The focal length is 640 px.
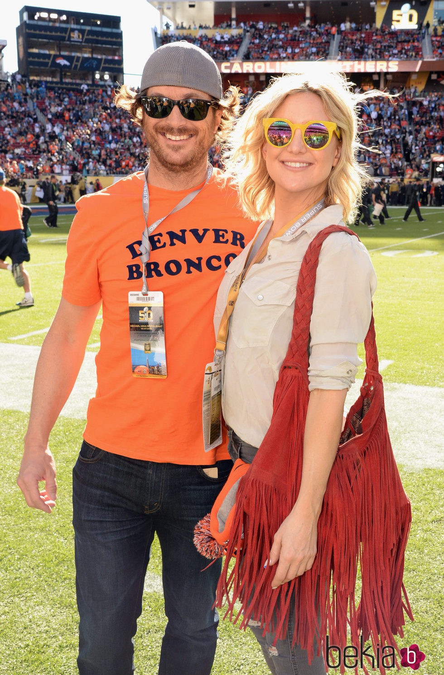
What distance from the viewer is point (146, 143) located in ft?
6.87

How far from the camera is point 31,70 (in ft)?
193

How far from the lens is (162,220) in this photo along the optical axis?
1.91 meters

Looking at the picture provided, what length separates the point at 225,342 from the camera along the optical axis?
167 centimetres

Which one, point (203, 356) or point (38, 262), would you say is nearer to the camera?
point (203, 356)

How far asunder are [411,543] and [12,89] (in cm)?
4777

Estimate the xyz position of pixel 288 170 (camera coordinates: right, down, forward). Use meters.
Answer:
(0.17, -0.44, 1.66)

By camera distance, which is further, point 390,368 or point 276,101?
point 390,368

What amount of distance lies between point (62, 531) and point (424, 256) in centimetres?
1175

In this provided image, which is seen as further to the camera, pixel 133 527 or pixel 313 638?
pixel 133 527

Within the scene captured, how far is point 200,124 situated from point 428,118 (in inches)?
1743

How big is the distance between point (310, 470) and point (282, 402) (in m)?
0.16

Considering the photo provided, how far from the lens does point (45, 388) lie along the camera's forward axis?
1968mm

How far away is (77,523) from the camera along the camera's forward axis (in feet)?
6.03

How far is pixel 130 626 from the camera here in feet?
5.97

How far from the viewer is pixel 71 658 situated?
238 centimetres

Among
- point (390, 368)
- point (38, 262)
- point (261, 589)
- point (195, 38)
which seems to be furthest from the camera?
point (195, 38)

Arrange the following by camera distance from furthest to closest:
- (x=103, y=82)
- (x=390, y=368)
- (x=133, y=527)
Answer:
(x=103, y=82) → (x=390, y=368) → (x=133, y=527)

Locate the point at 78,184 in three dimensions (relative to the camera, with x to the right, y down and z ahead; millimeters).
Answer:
(-6883, -7338, 30406)

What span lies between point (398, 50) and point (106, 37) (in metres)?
30.2

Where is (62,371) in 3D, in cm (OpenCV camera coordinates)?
(-50, 11, 199)

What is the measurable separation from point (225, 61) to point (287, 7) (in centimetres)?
751

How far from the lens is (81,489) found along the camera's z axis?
6.08 feet
